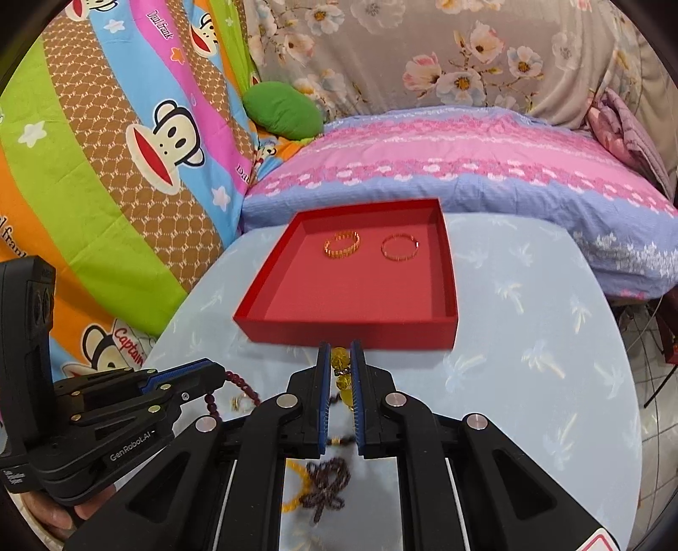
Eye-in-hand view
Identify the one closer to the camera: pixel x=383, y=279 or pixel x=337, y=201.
Checking pixel x=383, y=279 against pixel x=337, y=201, the one with less depth is pixel x=383, y=279.
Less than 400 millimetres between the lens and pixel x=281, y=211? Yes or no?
no
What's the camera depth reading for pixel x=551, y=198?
Pixel x=551, y=198 is at a depth of 349 millimetres.
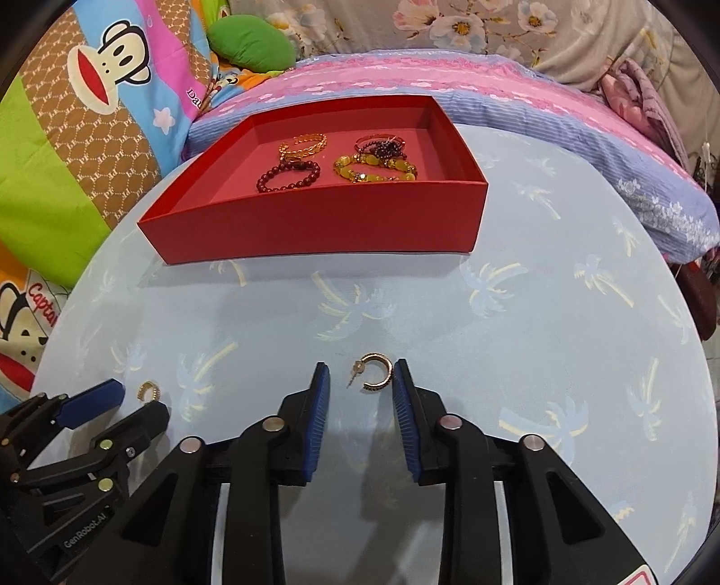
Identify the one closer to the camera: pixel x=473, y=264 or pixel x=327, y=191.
Checking pixel x=473, y=264 against pixel x=327, y=191, the one with less depth is pixel x=327, y=191.
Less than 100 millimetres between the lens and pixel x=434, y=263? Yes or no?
no
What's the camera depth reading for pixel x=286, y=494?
Pixel x=286, y=494 is at a depth of 98 millimetres.
